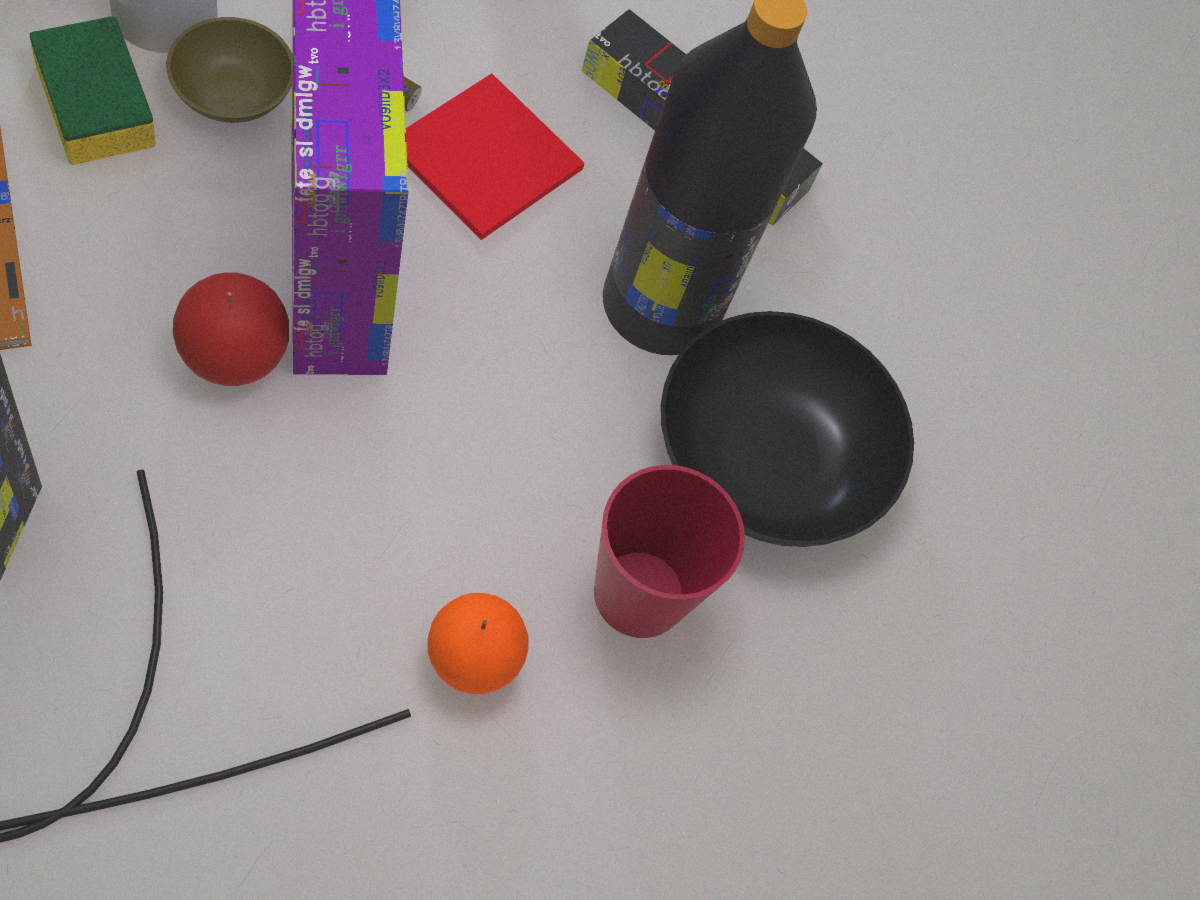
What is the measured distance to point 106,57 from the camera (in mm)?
1129

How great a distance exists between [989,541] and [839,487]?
11.2 centimetres

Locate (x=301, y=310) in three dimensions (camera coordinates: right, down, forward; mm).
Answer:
(-186, -87, 1011)

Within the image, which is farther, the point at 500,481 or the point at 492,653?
the point at 500,481

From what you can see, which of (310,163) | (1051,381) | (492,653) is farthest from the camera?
(1051,381)

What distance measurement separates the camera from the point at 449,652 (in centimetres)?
96.8

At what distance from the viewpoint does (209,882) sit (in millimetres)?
933

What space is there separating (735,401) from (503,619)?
255 mm

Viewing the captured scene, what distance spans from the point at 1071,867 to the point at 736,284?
43.3 centimetres

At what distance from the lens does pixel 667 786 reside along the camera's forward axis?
1.005 metres

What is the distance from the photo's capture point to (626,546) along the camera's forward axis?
1055mm

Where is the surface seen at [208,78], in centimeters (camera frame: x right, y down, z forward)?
(-28.3, -26.8, 117.2)

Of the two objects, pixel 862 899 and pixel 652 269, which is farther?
pixel 652 269

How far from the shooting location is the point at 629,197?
1196 mm

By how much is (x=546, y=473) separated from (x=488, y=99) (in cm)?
30.3

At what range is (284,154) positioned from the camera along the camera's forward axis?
116.0 cm

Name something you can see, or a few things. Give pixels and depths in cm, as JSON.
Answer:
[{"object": "cup", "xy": [664, 548], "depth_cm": 105.7}, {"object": "sponge", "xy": [93, 90], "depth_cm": 111.5}]

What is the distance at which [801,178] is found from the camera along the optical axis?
1185 millimetres
